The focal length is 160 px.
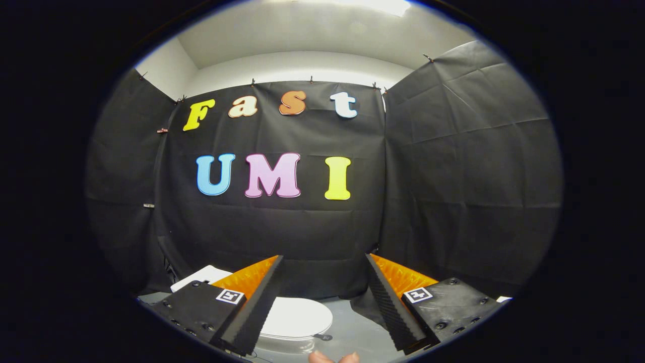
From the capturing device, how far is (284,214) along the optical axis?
1000mm

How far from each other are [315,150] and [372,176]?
1.424ft

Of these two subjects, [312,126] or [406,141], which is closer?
[406,141]

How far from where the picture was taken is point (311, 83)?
3.594 feet

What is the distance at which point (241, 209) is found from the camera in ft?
3.16

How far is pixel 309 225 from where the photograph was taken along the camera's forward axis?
1017 mm

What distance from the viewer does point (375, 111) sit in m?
1.13

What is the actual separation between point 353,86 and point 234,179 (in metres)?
1.27

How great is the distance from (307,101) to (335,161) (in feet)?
1.93

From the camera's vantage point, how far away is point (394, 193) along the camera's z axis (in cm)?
103.0

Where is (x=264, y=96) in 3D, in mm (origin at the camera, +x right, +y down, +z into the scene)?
(-504, -812, 1044)

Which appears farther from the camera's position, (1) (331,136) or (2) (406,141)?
(1) (331,136)

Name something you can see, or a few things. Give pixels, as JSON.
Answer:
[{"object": "grey floor", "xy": [353, 333]}]

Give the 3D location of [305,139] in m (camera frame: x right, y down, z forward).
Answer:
(-0.149, -0.344, 1.055)

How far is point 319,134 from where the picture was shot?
1071 mm

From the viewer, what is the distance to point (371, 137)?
110.8 cm

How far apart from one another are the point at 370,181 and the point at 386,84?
1.10m
